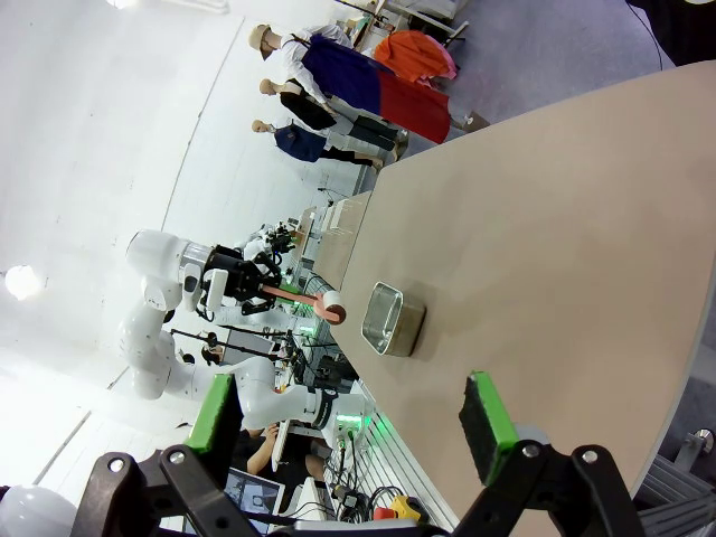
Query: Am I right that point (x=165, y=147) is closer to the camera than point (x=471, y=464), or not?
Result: No.
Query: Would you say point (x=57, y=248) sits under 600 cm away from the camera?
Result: Yes.
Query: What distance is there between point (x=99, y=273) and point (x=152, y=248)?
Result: 449 cm.
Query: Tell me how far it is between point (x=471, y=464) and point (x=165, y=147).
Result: 482 cm.
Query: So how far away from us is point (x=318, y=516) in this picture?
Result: 122 cm.
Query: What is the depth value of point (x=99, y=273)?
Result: 423 cm.
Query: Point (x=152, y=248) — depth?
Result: 71 cm.
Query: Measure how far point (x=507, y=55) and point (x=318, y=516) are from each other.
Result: 310 cm.
